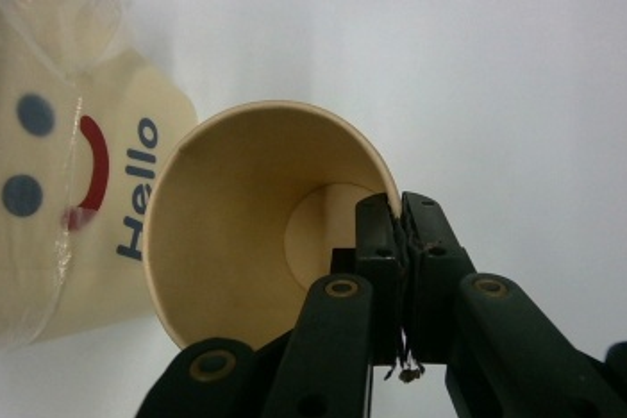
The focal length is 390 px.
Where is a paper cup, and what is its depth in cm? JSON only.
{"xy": [272, 172], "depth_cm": 16.3}
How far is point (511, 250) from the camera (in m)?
0.205
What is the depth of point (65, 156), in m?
0.140
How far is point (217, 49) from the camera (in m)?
0.245
